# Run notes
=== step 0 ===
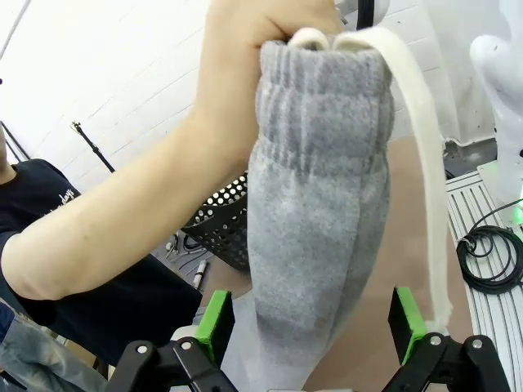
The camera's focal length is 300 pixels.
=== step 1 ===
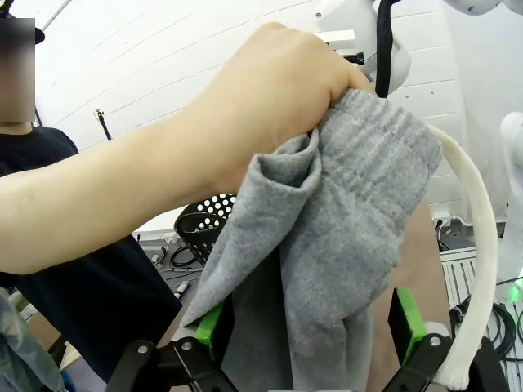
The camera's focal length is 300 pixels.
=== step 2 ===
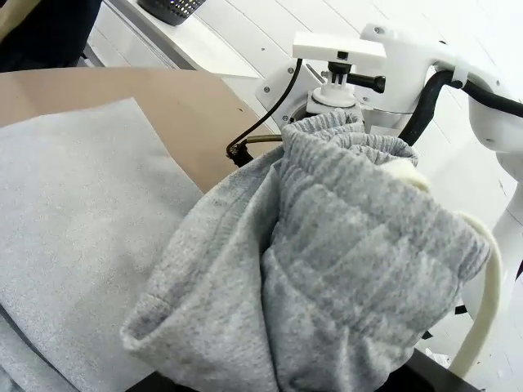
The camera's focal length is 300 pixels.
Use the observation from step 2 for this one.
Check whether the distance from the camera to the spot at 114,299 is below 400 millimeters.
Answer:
Yes.
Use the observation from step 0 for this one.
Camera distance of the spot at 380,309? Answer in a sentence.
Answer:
The spot at 380,309 sits about 456 millimeters away.
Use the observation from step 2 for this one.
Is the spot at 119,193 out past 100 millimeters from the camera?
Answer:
Yes.
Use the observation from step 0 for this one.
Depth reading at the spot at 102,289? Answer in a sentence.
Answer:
The spot at 102,289 sits about 513 millimeters away.
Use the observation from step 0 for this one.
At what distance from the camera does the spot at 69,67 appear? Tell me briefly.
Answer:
Estimated at 1761 millimeters.
